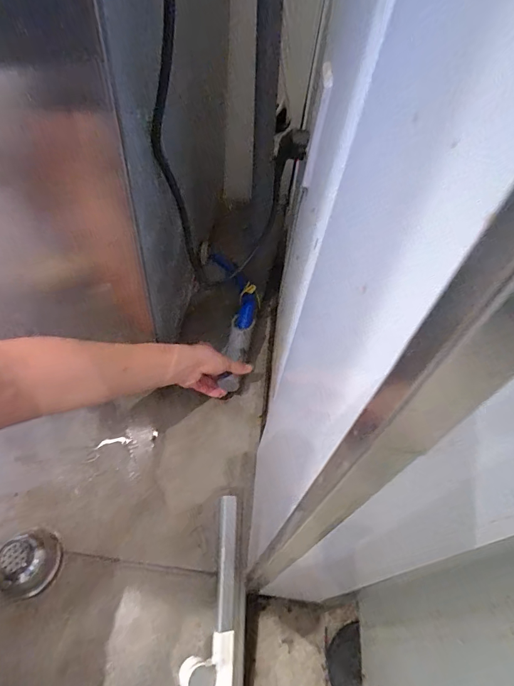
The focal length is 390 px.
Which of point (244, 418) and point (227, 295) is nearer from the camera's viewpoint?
point (244, 418)

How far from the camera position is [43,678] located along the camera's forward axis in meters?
0.471

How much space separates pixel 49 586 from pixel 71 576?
29mm

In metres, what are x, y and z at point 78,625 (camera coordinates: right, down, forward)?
(-0.237, 0.371, 0.503)

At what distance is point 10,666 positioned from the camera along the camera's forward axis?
0.474m

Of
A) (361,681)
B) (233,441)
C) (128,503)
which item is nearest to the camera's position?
(361,681)

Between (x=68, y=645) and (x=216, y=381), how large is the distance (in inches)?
15.91

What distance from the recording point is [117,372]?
1.465 feet

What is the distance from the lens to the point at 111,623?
50.9 cm

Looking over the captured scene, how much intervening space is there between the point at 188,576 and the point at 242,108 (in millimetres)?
779

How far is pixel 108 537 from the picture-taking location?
0.580 metres

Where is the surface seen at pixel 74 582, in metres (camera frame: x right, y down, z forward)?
(-0.253, 0.331, 0.528)

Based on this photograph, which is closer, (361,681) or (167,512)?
(361,681)

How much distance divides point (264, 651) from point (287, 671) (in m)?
0.036

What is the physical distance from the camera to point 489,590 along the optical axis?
1.007 ft

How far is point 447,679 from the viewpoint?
34.4 centimetres

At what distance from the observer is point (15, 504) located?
57.8 centimetres

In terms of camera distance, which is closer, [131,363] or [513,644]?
[513,644]

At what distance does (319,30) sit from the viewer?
2.626 ft

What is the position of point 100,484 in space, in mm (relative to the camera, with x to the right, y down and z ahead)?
(-250, 224, 609)

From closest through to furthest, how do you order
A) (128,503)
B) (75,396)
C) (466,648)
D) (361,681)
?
1. (466,648)
2. (75,396)
3. (361,681)
4. (128,503)

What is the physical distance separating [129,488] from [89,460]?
82 mm

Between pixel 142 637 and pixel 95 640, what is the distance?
6.0 cm
